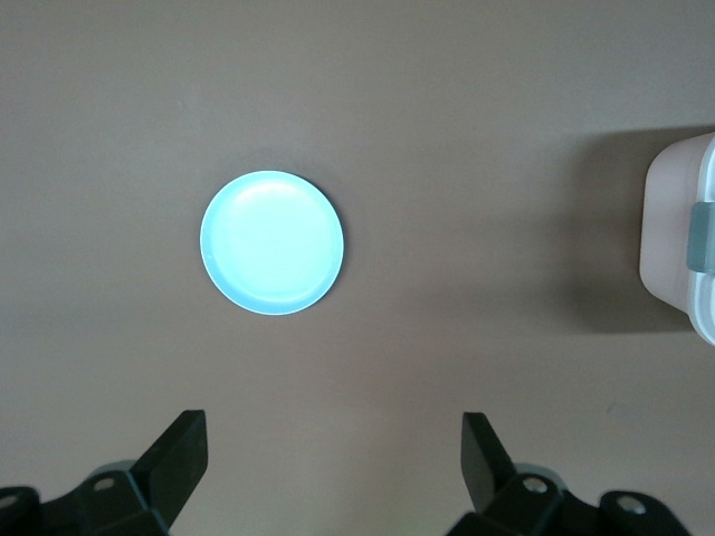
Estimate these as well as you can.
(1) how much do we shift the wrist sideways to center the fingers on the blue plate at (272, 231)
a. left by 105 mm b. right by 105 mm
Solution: a
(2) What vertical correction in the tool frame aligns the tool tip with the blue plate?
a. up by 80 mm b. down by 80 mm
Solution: a
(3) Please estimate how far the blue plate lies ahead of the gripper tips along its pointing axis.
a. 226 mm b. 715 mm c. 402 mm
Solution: c
